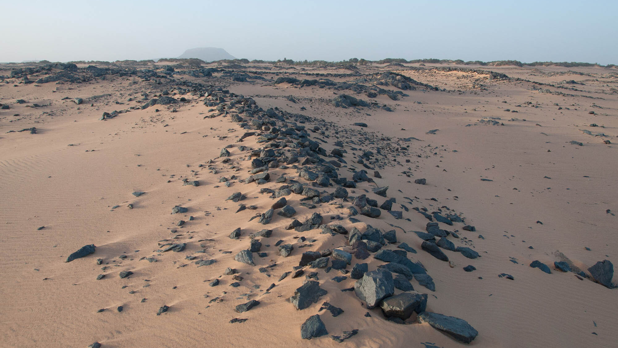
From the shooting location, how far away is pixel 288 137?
28.6 feet

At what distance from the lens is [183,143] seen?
923cm

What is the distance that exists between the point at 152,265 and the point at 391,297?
3.00 metres

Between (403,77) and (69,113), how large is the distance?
2237 cm

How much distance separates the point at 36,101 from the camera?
16.2 m

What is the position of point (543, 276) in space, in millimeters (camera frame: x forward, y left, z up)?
(4566, -3427, -1491)

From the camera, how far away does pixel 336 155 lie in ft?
28.1

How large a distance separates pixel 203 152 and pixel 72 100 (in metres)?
13.3

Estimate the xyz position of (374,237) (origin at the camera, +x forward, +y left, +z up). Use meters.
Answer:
(4.20, -0.87, -0.85)

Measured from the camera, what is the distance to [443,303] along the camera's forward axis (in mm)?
3395

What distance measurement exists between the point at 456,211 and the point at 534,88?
25481 mm

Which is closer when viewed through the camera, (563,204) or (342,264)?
(342,264)

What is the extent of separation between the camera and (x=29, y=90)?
18.2 metres

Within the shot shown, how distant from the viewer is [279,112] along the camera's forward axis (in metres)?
13.0

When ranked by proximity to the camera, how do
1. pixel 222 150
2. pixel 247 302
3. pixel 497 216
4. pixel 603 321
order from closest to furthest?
pixel 247 302, pixel 603 321, pixel 497 216, pixel 222 150

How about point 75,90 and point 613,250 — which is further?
point 75,90

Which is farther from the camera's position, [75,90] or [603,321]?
[75,90]

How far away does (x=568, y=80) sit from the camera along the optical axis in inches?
1281

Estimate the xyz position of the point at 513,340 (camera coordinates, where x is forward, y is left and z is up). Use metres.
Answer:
(3.13, -2.04, -1.66)

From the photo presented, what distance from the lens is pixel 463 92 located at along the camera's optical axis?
24578 millimetres

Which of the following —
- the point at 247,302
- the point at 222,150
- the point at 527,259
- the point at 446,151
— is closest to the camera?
the point at 247,302

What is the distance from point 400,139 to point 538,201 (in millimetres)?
5411

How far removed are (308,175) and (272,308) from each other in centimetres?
324
